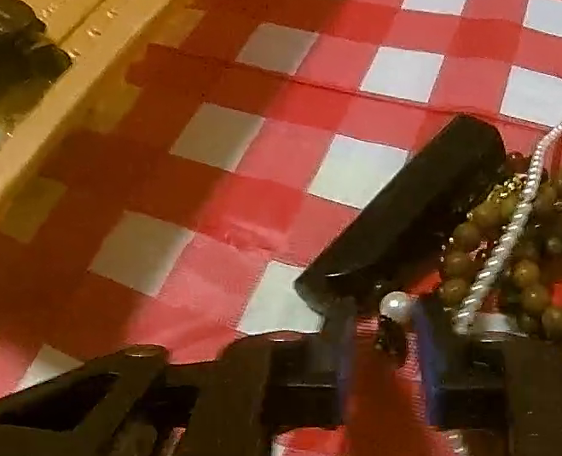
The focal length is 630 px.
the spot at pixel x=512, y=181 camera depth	18.6 cm
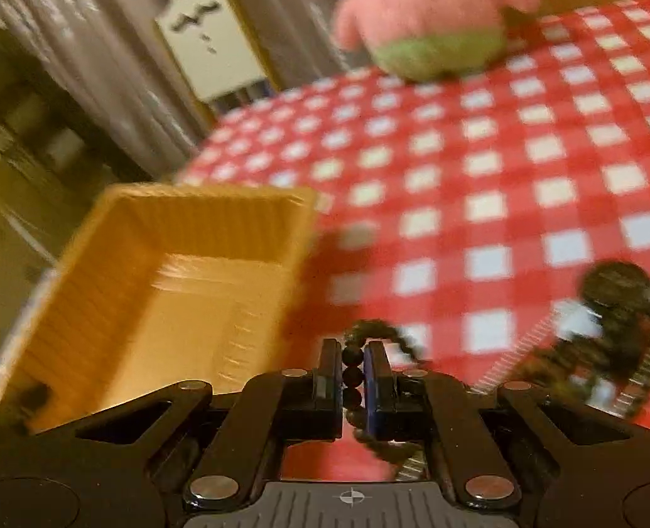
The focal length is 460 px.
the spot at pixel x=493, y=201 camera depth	34.4 cm
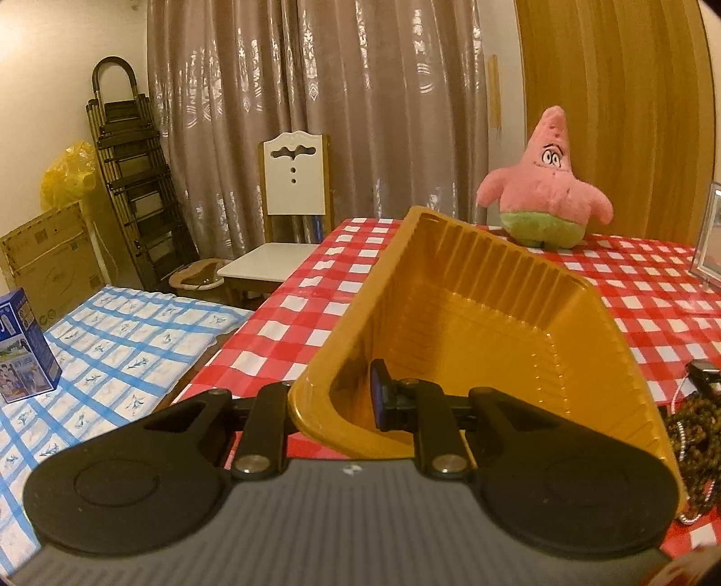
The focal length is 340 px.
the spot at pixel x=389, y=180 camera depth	148.8 cm
